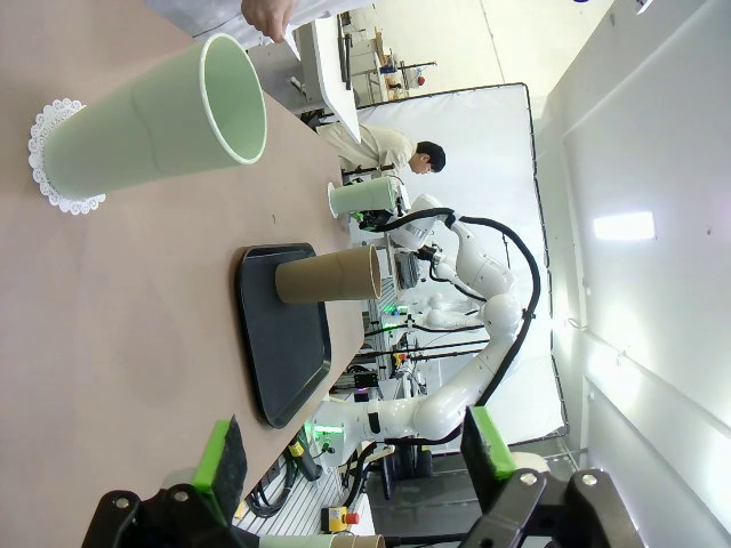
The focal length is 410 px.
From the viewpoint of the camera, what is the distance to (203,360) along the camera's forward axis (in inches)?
16.83

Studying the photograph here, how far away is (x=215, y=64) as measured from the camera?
24.0 centimetres

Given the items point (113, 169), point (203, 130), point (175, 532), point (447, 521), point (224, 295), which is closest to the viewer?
point (175, 532)

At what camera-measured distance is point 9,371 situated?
0.628 ft

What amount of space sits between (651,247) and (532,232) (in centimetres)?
128.9

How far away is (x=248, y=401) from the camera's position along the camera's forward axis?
51.3 centimetres

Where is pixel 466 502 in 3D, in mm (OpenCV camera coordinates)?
(1002, 2051, 3389)

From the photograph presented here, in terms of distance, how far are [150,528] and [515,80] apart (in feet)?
14.797

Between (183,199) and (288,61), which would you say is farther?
(288,61)

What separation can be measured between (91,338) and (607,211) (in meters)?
3.661

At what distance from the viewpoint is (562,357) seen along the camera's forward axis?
159.42 inches

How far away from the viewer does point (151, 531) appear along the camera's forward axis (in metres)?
0.090

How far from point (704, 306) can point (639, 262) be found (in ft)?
2.676

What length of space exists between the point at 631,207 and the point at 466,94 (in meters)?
1.705

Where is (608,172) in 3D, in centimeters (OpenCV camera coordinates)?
(206.3, -90.3, 291.8)

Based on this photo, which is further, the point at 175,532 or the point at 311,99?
the point at 311,99

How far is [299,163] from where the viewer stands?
86.3 centimetres

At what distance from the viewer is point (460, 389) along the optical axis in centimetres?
104.5

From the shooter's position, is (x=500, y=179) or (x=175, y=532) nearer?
(x=175, y=532)

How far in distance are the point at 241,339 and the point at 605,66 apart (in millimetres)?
3467

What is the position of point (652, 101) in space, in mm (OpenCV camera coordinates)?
(1972, -1215, 2090)

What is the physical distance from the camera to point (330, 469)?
107.9cm

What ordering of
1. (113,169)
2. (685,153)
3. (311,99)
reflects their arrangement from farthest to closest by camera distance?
(685,153), (311,99), (113,169)
